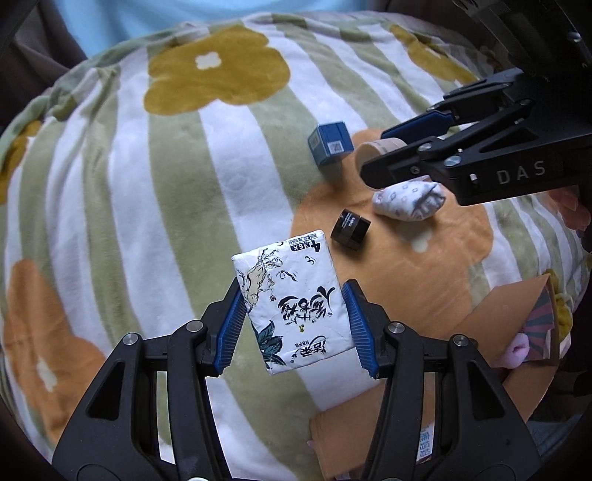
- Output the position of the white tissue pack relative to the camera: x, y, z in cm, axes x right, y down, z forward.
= [-0.2, 3.4, 9.6]
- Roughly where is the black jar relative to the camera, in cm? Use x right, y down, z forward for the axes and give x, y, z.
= [5.3, 0.8, 22.1]
